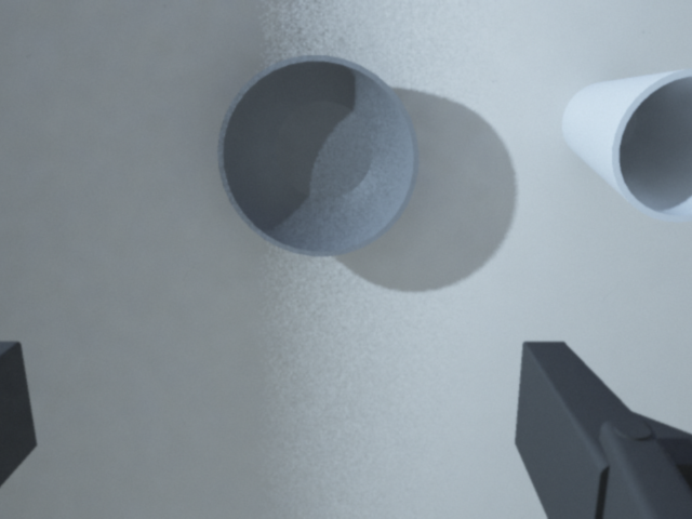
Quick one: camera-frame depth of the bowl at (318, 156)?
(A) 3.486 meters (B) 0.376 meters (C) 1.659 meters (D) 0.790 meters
B
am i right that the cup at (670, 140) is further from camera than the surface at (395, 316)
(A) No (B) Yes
A
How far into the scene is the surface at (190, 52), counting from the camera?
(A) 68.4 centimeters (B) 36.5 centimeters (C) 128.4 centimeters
B
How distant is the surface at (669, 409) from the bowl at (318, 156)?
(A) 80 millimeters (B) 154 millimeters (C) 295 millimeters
C
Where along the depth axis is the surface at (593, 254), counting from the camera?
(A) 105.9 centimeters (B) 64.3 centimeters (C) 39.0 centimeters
C
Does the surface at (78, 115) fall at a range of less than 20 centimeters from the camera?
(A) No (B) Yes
A
